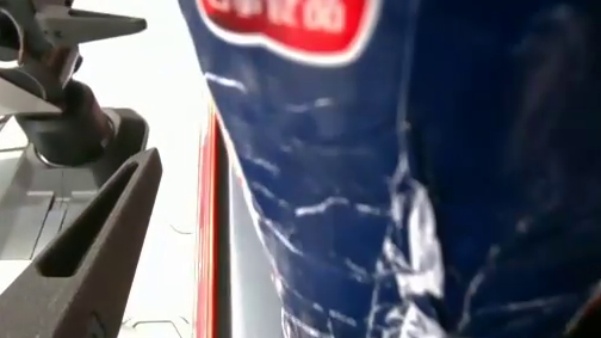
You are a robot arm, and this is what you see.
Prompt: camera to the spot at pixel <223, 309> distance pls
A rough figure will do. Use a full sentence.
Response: The range from the camera to the spot at pixel <223, 309> is 0.21 meters.

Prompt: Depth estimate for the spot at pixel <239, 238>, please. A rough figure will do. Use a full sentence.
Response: The camera sees the spot at pixel <239, 238> at a depth of 0.23 meters.

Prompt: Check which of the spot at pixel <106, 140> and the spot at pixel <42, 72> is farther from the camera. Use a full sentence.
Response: When the spot at pixel <106, 140> and the spot at pixel <42, 72> are compared by camera distance, the farther is the spot at pixel <106, 140>.

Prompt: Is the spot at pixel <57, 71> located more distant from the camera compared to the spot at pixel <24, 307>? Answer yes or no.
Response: Yes.

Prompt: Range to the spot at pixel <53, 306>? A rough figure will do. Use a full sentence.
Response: The camera sees the spot at pixel <53, 306> at a depth of 0.06 meters.

